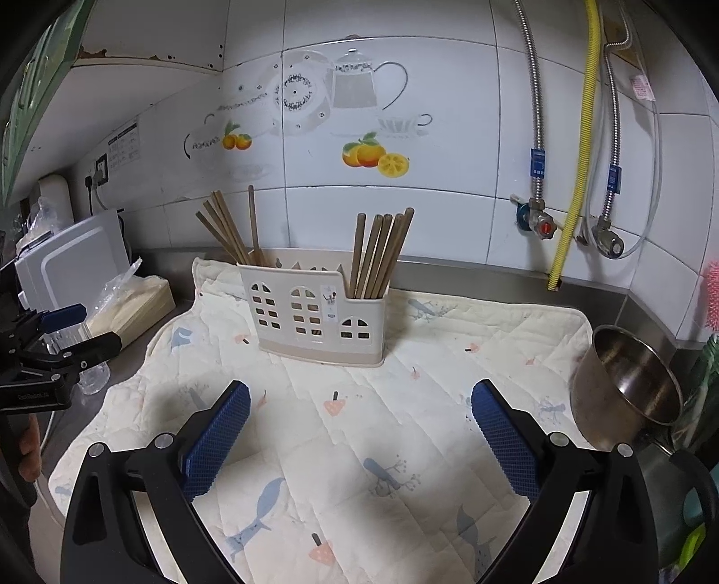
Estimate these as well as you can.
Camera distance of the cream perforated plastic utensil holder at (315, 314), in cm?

34.0 cm

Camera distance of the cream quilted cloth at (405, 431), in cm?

27.9 cm

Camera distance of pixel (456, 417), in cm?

29.2 cm

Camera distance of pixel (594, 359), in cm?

22.9 cm

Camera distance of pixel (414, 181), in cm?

36.9 cm

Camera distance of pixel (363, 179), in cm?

38.3 cm

